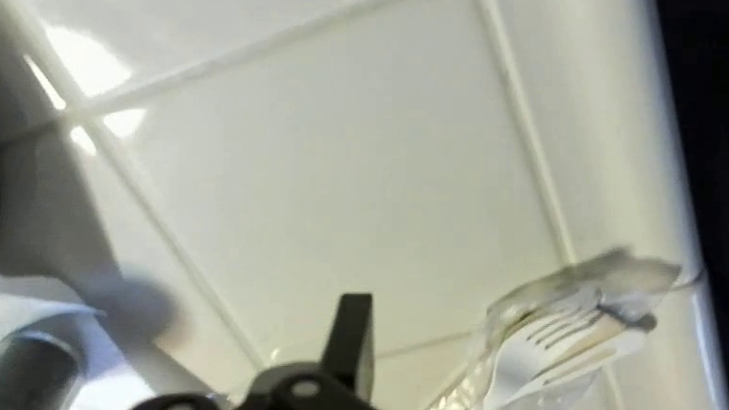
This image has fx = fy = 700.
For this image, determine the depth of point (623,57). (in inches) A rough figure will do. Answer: It's about 10in away.
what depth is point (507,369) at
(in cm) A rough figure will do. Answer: Depth: 32cm.
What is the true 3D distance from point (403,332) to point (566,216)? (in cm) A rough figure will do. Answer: Straight line: 9cm.
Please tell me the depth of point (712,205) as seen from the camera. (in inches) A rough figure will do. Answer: That's 23in.
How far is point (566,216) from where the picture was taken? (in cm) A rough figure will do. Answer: Approximately 28cm.
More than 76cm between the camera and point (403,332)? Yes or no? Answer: no
